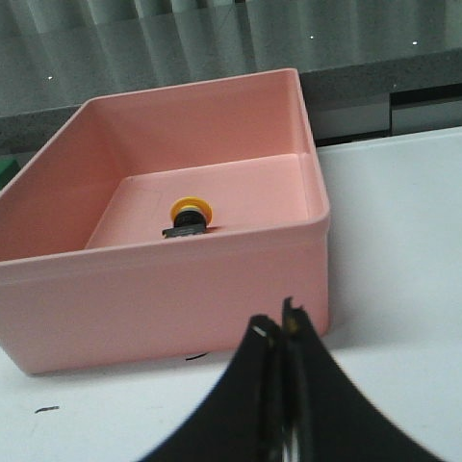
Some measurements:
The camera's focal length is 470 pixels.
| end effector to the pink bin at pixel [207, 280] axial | 6.2 in |
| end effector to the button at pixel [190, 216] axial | 11.7 in |
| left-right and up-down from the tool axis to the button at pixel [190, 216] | 3.1 in left, then 2.9 in down |
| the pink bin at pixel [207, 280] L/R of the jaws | Left |
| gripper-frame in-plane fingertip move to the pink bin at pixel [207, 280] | 1.7 in left, then 2.5 in down |
